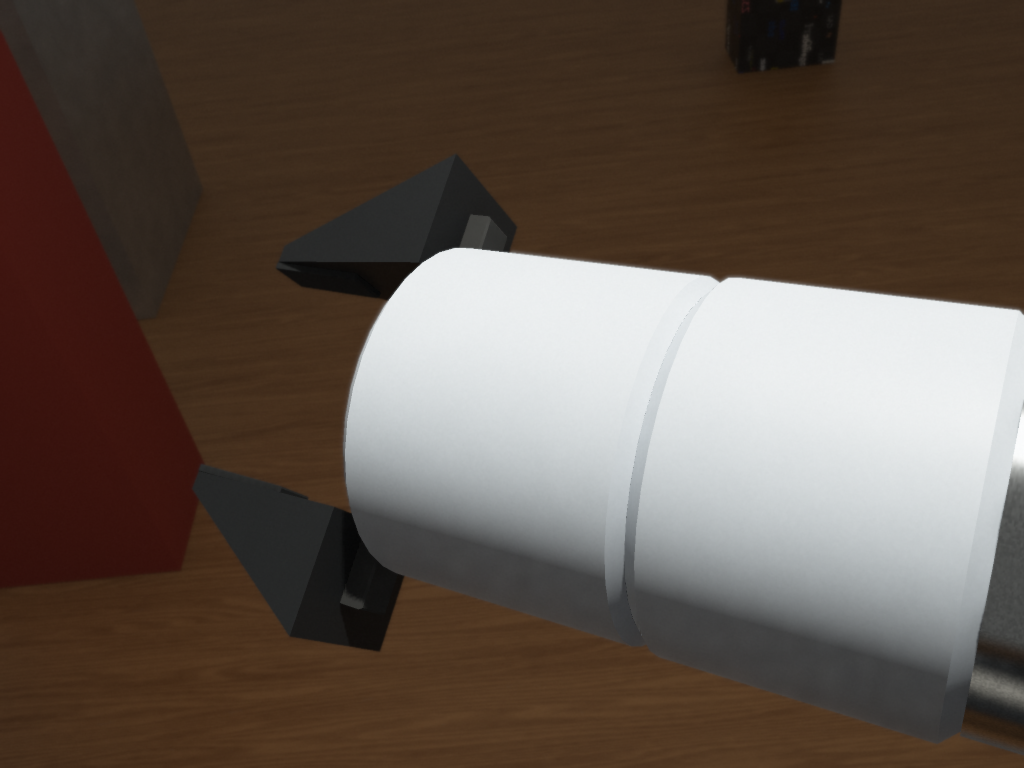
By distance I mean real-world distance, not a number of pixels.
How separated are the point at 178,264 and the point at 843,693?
222.3 cm

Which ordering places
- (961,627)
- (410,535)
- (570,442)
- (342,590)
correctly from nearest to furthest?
(961,627) < (570,442) < (410,535) < (342,590)

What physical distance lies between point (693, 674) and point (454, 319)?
1240mm

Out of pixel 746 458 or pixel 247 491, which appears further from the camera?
pixel 247 491

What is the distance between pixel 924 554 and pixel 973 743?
4.173 ft

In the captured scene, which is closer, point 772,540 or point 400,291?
point 772,540

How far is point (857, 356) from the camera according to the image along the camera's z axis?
0.495ft

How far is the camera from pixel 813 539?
0.14 m

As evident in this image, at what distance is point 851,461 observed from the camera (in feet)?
0.47

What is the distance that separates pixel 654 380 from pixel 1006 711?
0.07m

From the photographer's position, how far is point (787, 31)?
2.52 metres

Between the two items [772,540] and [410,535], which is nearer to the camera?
[772,540]

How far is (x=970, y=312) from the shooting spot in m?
0.16

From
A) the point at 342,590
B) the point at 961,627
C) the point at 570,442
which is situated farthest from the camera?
the point at 342,590

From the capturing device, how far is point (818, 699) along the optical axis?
0.16 metres

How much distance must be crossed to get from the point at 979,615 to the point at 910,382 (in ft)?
0.11

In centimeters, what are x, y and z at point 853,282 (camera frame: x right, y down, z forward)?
(67.3, -20.0, 190.5)

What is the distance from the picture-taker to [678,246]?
2.05 metres

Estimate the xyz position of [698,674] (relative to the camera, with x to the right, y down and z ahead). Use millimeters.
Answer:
(255, 398, 1322)

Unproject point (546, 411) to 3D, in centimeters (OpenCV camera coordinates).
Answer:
(0.6, 0.5, 16.6)

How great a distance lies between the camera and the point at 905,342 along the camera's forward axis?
15.1 centimetres

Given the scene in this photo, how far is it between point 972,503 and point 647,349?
0.182ft

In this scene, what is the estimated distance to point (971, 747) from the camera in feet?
3.97
